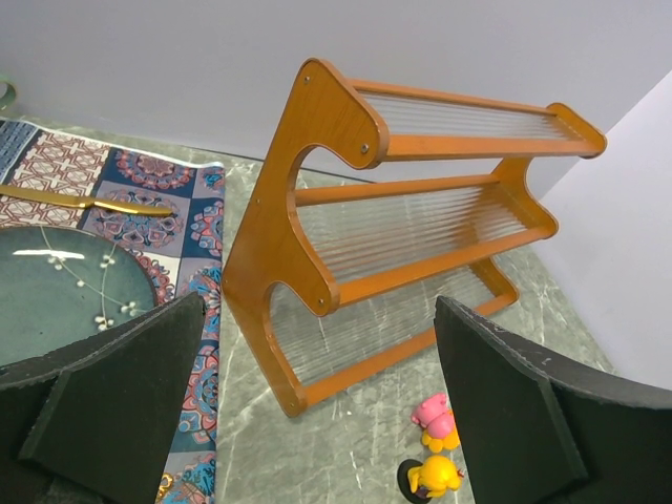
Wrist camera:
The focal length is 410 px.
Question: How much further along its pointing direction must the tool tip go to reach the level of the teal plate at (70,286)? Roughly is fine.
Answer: 16 centimetres

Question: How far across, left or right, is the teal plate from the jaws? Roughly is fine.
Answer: Left 27 centimetres

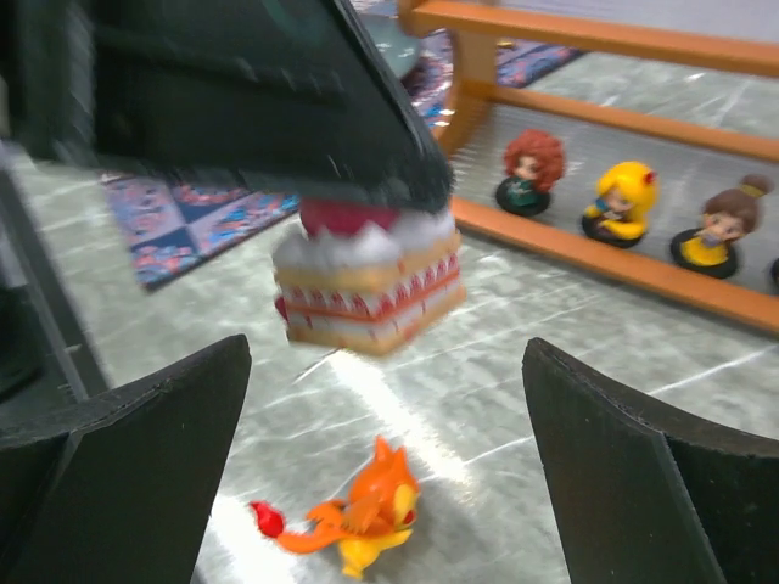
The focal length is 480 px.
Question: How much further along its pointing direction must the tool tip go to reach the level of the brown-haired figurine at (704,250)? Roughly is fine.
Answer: 15 centimetres

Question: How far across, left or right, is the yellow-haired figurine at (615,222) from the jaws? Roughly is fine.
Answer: Right 16 centimetres

